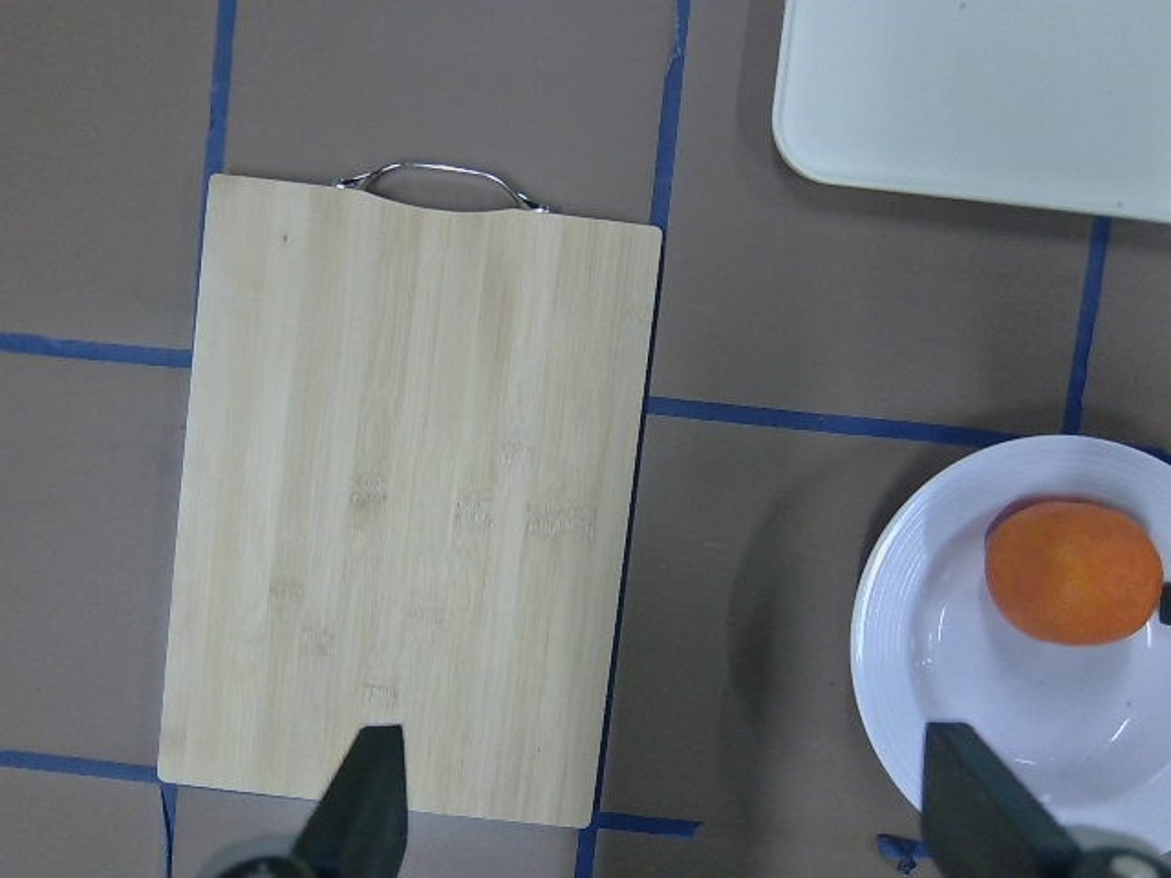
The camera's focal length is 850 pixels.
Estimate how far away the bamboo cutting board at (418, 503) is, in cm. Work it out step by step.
Physical span ≈ 24.3 cm
Opposite edges: (182, 477), (625, 527)
Span in pixels = √((625 - 182)² + (527 - 477)²) = 446 px
Depth = focal length · physical span / span in pixels = 850 · 24.3 / 446 = 46.3 cm
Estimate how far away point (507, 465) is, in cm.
45.9
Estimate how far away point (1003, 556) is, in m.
0.441
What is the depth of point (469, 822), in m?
0.487
